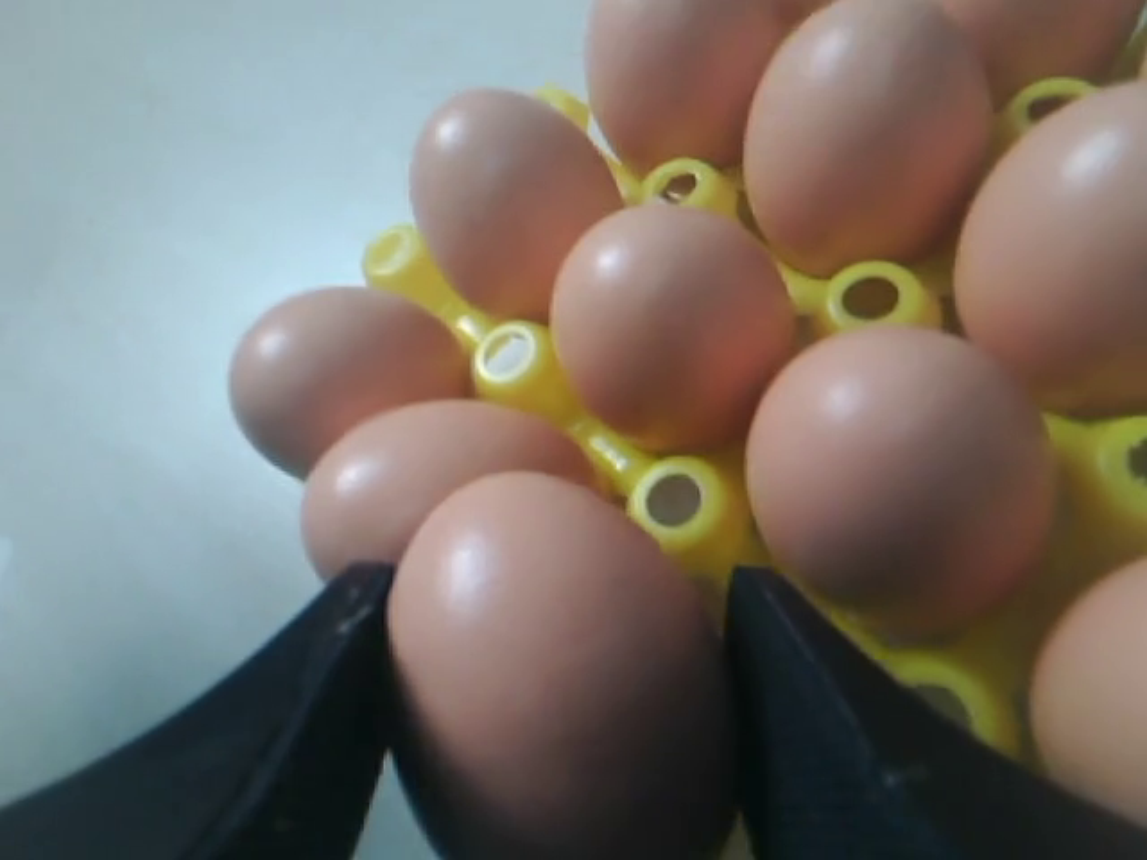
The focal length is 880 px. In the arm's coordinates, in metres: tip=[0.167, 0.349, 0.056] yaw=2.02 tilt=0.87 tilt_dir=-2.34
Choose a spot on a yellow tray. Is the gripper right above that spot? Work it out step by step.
Yellow tray: at (676, 500)
Spot straight below the gripper: (567, 628)
Gap right in the picture: about 0.010 m
Gap up in the picture: about 0.025 m
Picture right, in the arm's axes = (cos(yaw), sin(yaw)) = (cos(2.02), sin(2.02)) = (-0.434, 0.901)
Picture up, in the arm's axes = (-sin(yaw), cos(yaw)) = (-0.901, -0.434)
Move = gap right * picture right + gap up * picture up = 0.010 * (-0.434, 0.901) + 0.025 * (-0.901, -0.434) = (-0.027, -0.002) m
Target = tip + move = (0.167, 0.349) + (-0.027, -0.002) = (0.140, 0.347) m
Distance to move = sqrt((-0.027)^2 + (-0.002)^2) = 0.027 m
Lined up (within 0.02 m)? 0.027 >= 0.02, so no
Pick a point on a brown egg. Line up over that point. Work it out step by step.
Brown egg: at (558, 672)
Spot straight below the gripper: (567, 628)
Gap right in the picture: about 0.010 m
Gap up in the picture: about -0.010 m
Picture right, in the arm's axes = (cos(yaw), sin(yaw)) = (cos(2.02), sin(2.02)) = (-0.434, 0.901)
Picture up, in the arm's axes = (-sin(yaw), cos(yaw)) = (-0.901, -0.434)
Move = gap right * picture right + gap up * picture up = 0.010 * (-0.434, 0.901) + (-0.010) * (-0.901, -0.434) = (0.005, 0.013) m
Target = tip + move = (0.167, 0.349) + (0.005, 0.013) = (0.172, 0.362) m
Distance to move = sqrt(0.005^2 + 0.013^2) = 0.014 m
Already lined up (within 0.02 m)? 0.014 < 0.02, so yes
